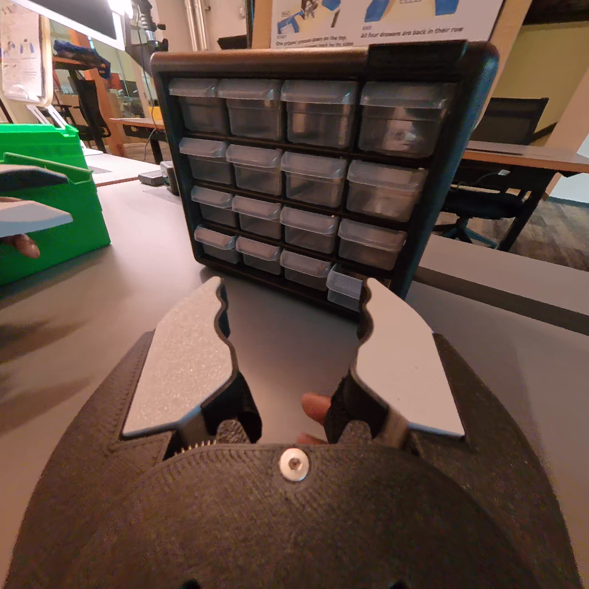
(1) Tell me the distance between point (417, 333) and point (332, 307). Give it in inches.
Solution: 6.8 in
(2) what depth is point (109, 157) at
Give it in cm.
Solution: 86.5 cm
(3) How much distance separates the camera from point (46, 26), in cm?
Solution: 67.6 cm
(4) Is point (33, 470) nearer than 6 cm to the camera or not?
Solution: nope
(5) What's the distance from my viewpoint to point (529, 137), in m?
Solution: 1.645 m
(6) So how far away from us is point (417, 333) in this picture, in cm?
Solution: 8.9 cm
